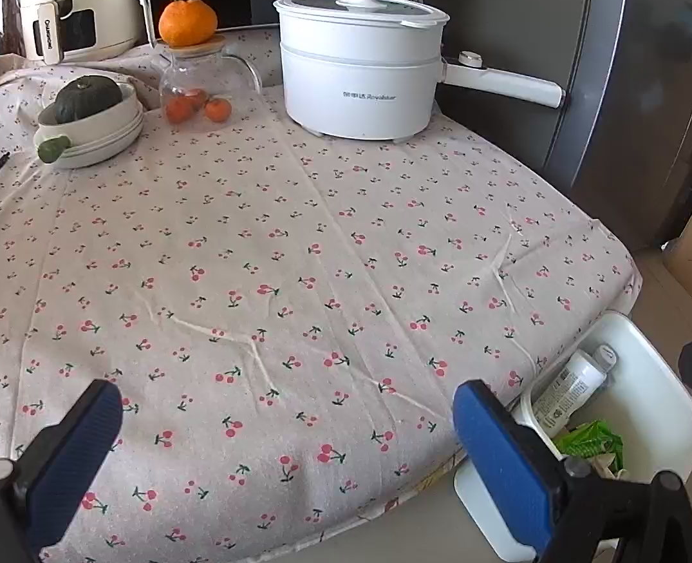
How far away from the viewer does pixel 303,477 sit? roughly 0.222 metres
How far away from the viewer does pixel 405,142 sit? roughly 0.518 metres
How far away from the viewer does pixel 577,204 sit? roughly 0.601 metres
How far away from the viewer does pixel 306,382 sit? roughly 0.266 metres
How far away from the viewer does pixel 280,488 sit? roughly 0.215 metres
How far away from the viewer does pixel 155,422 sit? roughly 0.227 metres
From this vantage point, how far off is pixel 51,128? roughly 0.371 metres
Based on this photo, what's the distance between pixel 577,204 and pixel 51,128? roughly 0.811 metres
